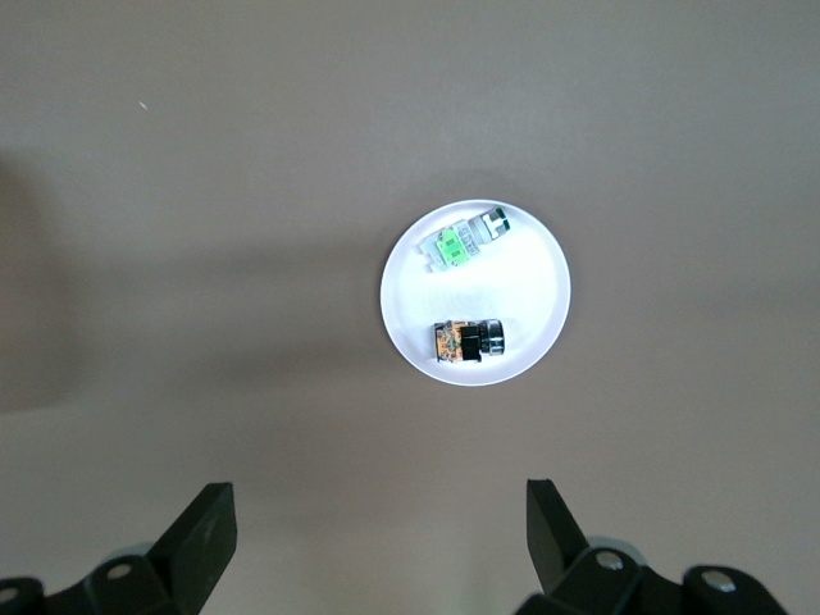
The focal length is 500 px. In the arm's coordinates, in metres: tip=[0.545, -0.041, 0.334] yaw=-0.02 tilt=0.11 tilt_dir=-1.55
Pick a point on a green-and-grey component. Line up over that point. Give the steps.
Green-and-grey component: pixel (451, 246)
Where the gripper would land: (396, 293)
Error right in the image: about 0.052 m
Error up in the image: about 0.048 m
Image right, in the arm's axes = (cos(yaw), sin(yaw)) = (cos(-0.02), sin(-0.02)) = (1.000, -0.020)
Image up, in the arm's axes = (-sin(yaw), cos(yaw)) = (0.020, 1.000)
Move = error right * image right + error up * image up = 0.052 * (1.000, -0.020) + 0.048 * (0.020, 1.000) = (0.053, 0.047) m
New position = tip + move = (0.545, -0.041) + (0.053, 0.047) = (0.598, 0.006) m
Length of the move = sqrt(0.053^2 + 0.047^2) = 0.071 m
Lined up before moving (within 0.02 m)? 0.071 >= 0.02, so no
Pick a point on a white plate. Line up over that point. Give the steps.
White plate: pixel (516, 282)
Where the gripper would land: (396, 293)
Error right in the image: about 0.120 m
Error up in the image: about 0.008 m
Image right, in the arm's axes = (cos(yaw), sin(yaw)) = (cos(-0.02), sin(-0.02)) = (1.000, -0.020)
Image up, in the arm's axes = (-sin(yaw), cos(yaw)) = (0.020, 1.000)
Move = error right * image right + error up * image up = 0.120 * (1.000, -0.020) + 0.008 * (0.020, 1.000) = (0.120, 0.006) m
New position = tip + move = (0.545, -0.041) + (0.120, 0.006) = (0.665, -0.035) m
Length of the move = sqrt(0.120^2 + 0.006^2) = 0.120 m
Lined up before moving (within 0.02 m)? 0.120 >= 0.02, so no
